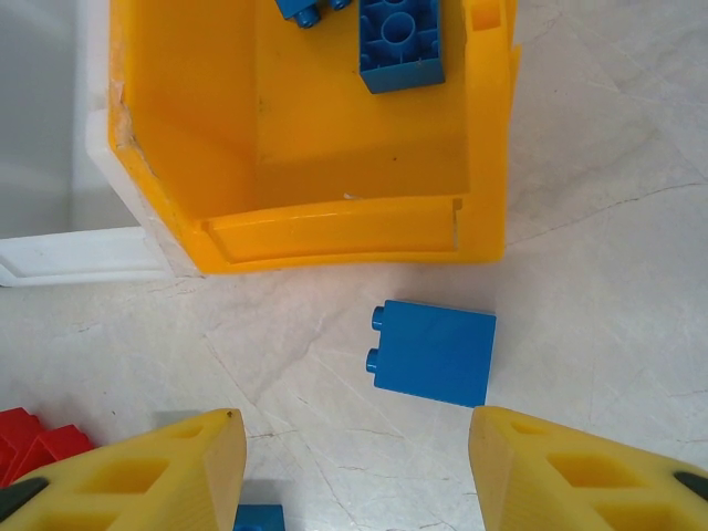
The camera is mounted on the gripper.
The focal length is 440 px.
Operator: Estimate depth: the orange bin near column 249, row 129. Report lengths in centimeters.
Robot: about 19.9 centimeters
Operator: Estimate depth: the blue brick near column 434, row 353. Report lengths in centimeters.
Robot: about 15.0 centimeters
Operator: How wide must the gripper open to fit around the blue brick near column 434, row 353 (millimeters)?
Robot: about 38 millimeters
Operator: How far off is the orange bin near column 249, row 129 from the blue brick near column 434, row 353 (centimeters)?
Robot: about 12.9 centimeters
